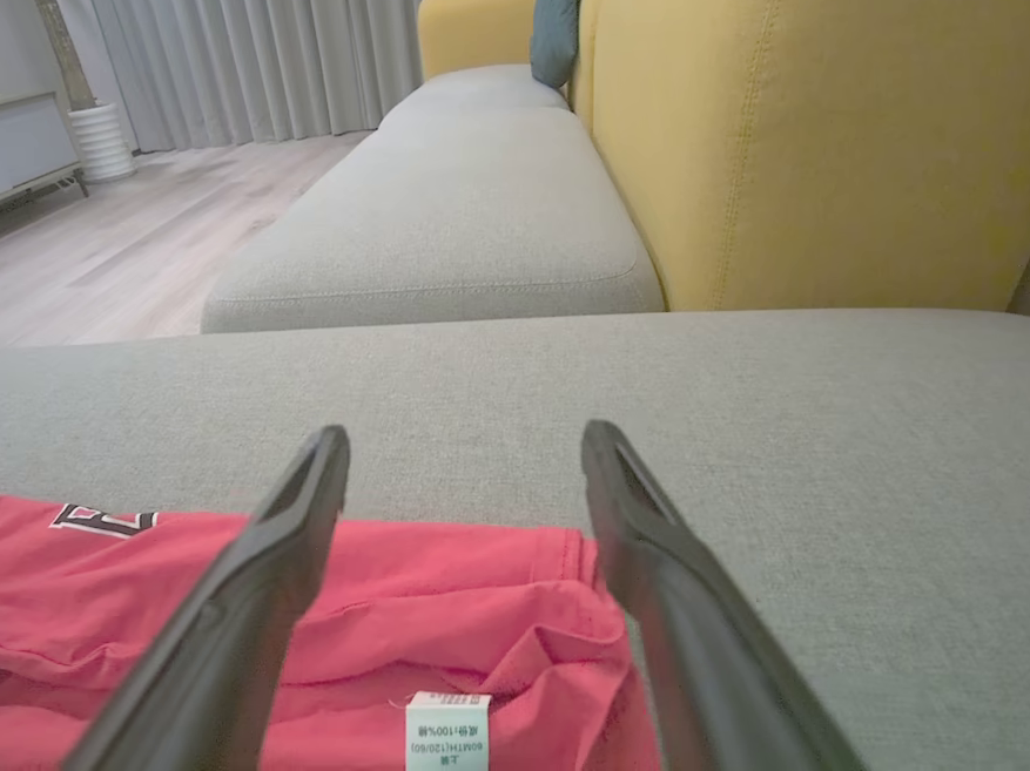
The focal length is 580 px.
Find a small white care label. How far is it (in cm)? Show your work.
Location: (442, 719)
Opposite edges: (406, 731), (487, 731)
Size in the image = 487 − 406 = 81 px
Actual size ≈ 2.5 cm
Distance from the camera = focal length × actual size ÷ size in the image = 580 × 2.5 ÷ 81 = 17.9 cm
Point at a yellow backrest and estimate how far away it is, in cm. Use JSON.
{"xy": [834, 88], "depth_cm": 45.0}
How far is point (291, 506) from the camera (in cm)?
8.9
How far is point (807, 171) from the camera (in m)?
0.49
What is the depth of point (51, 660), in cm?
22.1
